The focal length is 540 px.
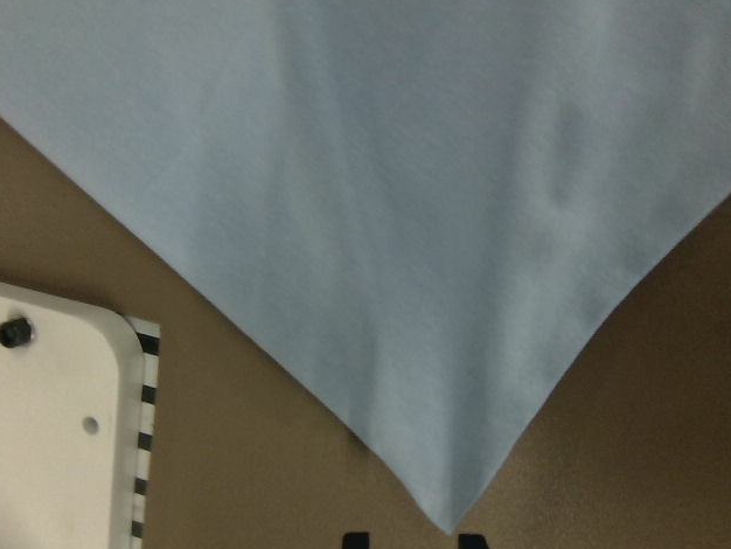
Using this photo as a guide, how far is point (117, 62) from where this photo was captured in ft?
0.634

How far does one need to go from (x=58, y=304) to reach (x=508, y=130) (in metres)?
0.177

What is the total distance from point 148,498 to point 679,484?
196mm

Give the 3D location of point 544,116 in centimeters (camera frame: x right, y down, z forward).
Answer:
(5.6, -4.9, 16.8)

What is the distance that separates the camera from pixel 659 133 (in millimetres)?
163

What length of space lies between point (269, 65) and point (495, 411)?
141 mm

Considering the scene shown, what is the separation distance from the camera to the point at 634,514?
179mm

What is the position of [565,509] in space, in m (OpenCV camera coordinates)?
(0.068, 0.081, 0.184)

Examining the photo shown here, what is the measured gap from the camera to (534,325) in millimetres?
177

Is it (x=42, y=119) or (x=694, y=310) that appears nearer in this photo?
(x=694, y=310)

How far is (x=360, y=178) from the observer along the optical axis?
0.182m

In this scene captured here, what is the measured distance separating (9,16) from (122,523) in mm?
199

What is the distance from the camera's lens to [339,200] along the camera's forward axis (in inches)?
7.26

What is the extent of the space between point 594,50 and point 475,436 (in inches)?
5.12

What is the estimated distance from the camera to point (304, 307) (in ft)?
0.634

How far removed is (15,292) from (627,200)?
224 mm

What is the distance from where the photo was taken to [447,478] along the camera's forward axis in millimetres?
191

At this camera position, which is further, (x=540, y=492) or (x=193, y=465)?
(x=193, y=465)

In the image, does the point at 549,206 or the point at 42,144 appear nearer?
the point at 549,206

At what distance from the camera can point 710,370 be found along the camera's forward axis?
16.8 cm

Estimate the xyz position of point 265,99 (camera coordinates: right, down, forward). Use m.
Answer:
(-0.034, -0.060, 0.185)
